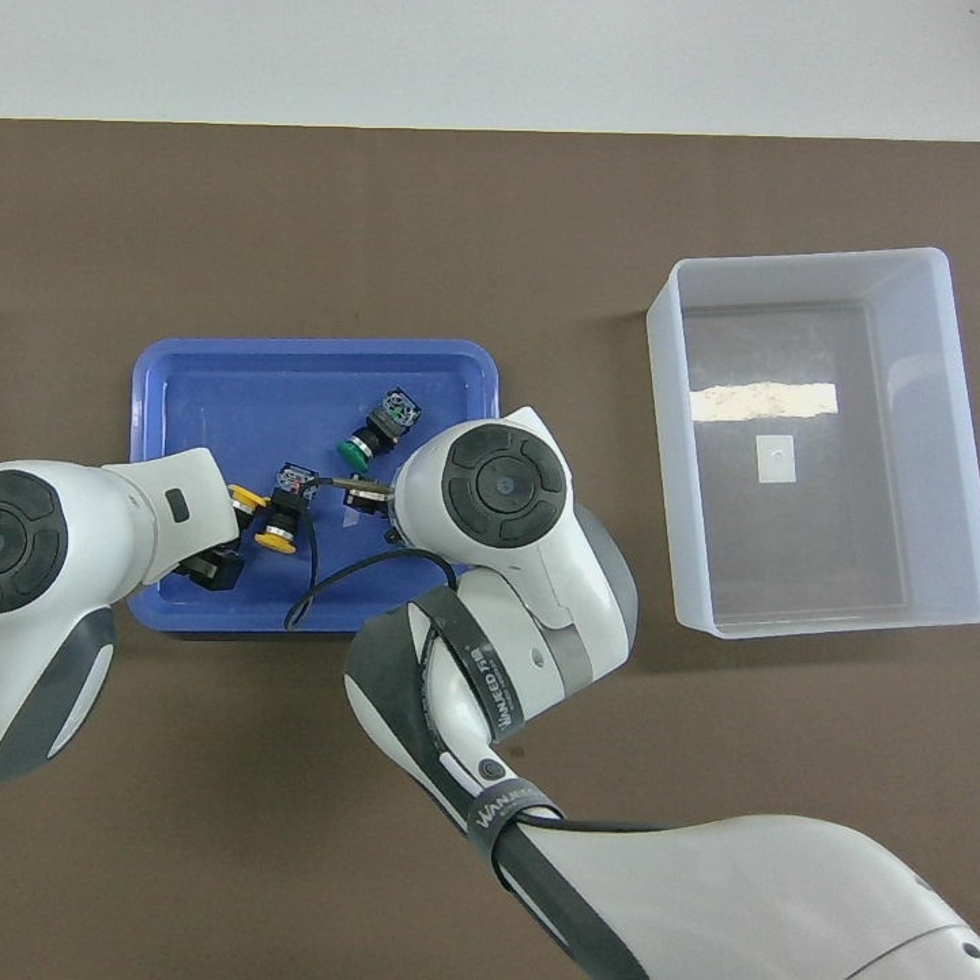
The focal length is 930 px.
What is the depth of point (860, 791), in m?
0.85
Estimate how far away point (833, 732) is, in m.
0.85
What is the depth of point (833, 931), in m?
0.37
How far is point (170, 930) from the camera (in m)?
0.82
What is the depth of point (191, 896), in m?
0.83
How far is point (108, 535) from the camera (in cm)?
49.6
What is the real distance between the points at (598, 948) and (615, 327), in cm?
62.0
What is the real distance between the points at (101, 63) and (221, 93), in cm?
12.5
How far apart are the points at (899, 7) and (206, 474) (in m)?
0.89
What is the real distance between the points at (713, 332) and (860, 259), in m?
0.15
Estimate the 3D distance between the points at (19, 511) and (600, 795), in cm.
61.4
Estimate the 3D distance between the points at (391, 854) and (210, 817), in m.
0.17
